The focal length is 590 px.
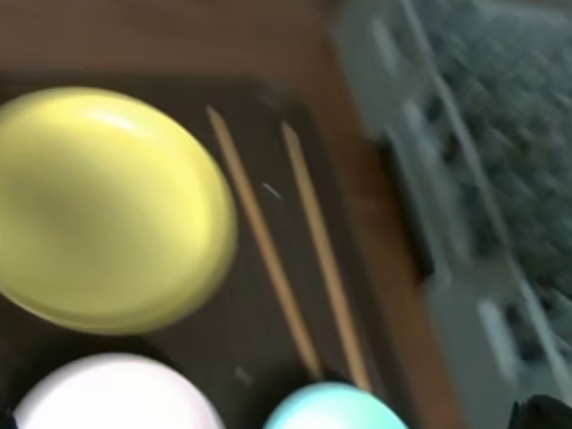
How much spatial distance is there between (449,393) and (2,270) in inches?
13.77

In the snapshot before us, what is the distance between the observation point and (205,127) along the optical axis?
49.0 cm

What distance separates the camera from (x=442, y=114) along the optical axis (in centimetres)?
49.7

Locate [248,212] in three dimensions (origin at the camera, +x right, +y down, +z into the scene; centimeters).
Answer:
(-3.0, -0.1, 47.0)

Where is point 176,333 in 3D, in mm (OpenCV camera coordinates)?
(-76, 82, 399)

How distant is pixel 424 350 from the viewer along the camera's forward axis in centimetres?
48.8

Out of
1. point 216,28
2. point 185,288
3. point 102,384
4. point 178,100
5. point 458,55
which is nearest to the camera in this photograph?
point 102,384

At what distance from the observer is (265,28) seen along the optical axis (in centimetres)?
58.6

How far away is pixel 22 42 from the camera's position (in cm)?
45.6

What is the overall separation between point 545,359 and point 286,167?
0.248m

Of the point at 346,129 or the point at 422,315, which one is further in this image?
the point at 346,129

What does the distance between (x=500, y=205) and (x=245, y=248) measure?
255mm

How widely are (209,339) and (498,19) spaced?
46.9 centimetres

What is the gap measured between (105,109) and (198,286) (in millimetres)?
153

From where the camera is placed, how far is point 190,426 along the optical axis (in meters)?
0.349

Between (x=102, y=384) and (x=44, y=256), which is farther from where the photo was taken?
(x=44, y=256)

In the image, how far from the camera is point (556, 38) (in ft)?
2.236

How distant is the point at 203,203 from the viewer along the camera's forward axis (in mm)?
448

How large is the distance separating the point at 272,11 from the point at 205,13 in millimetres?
78

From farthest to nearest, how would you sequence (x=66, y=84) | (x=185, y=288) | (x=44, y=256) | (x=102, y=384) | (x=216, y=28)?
(x=216, y=28), (x=66, y=84), (x=185, y=288), (x=44, y=256), (x=102, y=384)

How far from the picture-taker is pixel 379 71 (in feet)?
1.857

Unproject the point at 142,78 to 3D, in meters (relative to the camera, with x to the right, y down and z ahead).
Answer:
(-0.119, -0.111, 0.479)
